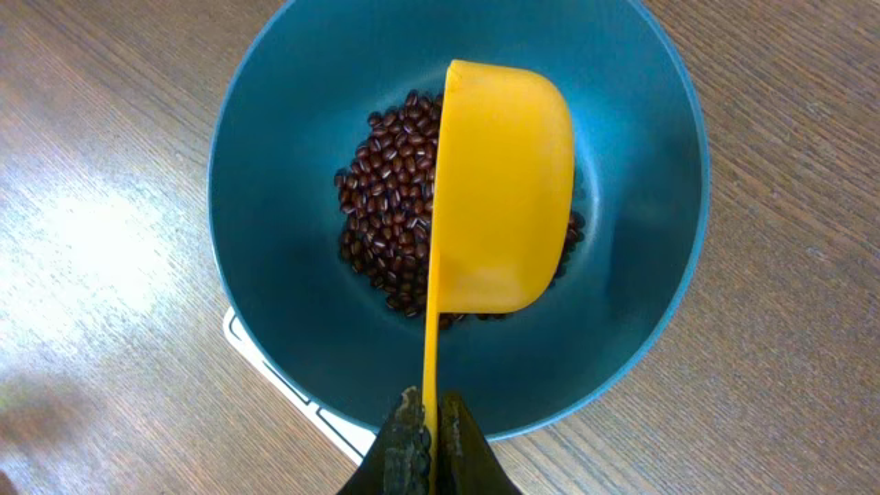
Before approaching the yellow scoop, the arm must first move 0.017 metres right and 0.049 metres up.
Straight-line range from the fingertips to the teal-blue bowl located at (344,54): 0.152 metres.
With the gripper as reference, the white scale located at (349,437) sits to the left.
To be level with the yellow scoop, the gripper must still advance 0.036 metres.
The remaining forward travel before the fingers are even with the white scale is 0.108 metres.
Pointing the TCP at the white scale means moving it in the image down.
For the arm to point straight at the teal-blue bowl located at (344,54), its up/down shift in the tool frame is 0.067 metres up.
